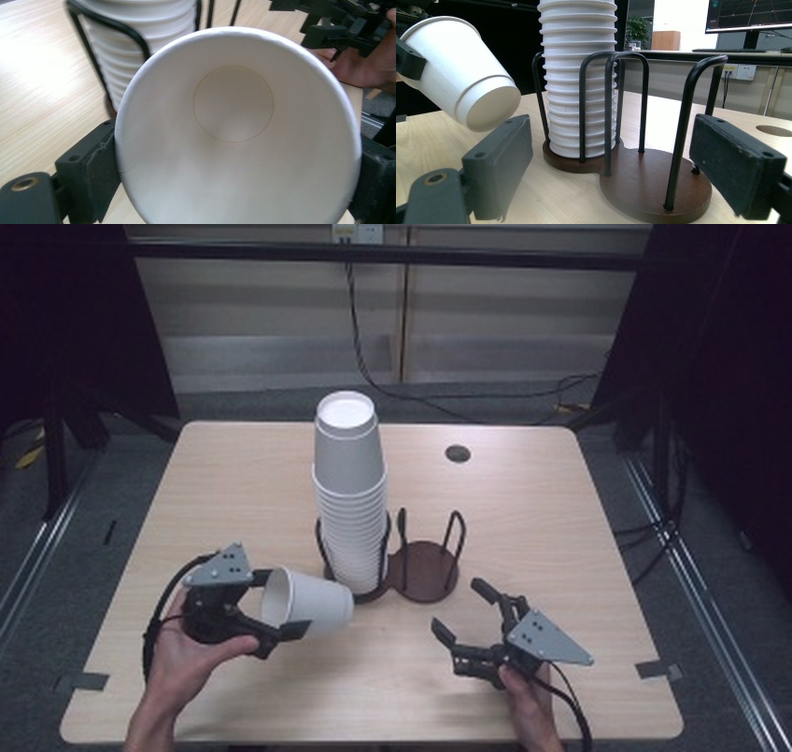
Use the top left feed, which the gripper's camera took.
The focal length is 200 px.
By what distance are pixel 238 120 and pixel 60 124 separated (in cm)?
21.0

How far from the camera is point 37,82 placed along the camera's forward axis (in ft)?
0.834

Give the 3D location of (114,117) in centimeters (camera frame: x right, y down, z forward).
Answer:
(-9.1, 0.5, 21.9)

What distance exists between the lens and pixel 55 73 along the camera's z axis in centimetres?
26.7

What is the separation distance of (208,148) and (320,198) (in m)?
0.047

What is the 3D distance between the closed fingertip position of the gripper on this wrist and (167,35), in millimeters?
77

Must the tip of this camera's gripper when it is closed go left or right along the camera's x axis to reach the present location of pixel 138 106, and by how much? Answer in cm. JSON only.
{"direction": "left", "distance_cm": 2.9}

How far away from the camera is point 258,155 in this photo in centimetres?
9.0

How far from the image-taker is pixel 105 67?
173 mm

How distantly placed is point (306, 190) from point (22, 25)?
1.464 feet

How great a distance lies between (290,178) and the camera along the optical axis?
0.075 metres

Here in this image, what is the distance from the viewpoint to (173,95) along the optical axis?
0.081m

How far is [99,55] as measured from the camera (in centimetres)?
16.5

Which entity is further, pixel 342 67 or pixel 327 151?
pixel 342 67

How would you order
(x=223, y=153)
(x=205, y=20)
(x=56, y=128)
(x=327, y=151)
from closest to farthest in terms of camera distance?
(x=327, y=151) < (x=223, y=153) < (x=56, y=128) < (x=205, y=20)

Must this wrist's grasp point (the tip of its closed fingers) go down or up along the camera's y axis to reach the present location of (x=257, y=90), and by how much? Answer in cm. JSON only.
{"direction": "up", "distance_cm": 1.7}

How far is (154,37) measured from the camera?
0.141 metres

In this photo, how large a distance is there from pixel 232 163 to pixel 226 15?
1.339ft

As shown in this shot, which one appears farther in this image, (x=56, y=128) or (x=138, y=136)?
(x=56, y=128)

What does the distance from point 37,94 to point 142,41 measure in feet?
0.644

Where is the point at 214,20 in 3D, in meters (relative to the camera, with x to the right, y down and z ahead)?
(0.033, -0.184, 0.408)

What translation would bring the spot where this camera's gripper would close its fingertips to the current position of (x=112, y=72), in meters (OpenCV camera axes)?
(-0.081, -0.041, 0.055)

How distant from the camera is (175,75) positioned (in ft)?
0.237

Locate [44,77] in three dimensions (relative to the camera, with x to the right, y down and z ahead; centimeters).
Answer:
(-19.9, -4.5, 26.0)

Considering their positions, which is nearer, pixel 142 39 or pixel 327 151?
pixel 327 151

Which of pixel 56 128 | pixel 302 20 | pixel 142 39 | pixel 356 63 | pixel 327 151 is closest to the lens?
pixel 327 151
